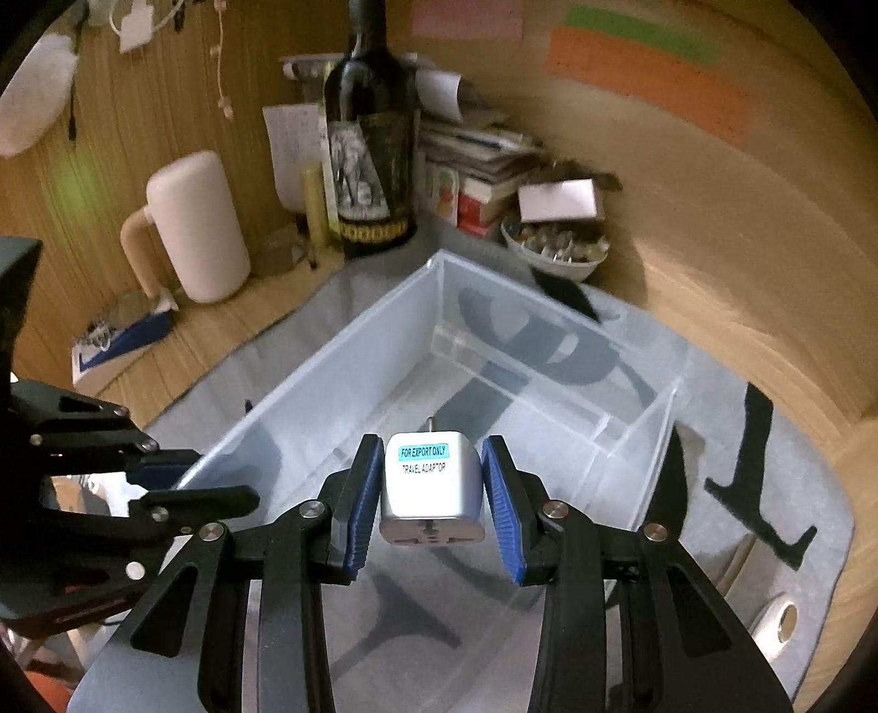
If you swept your eyes down from the top edge of the picture, which of the white travel adaptor at pixel (431, 493) or the wine bottle at pixel (367, 92) would you come to first? Format: JSON
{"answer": "the wine bottle"}
Were both items moved onto the same ray from the camera without changing their distances, which would be the occluded one, the wine bottle at pixel (367, 92) or the white travel adaptor at pixel (431, 493)? Format: JSON
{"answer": "the wine bottle"}
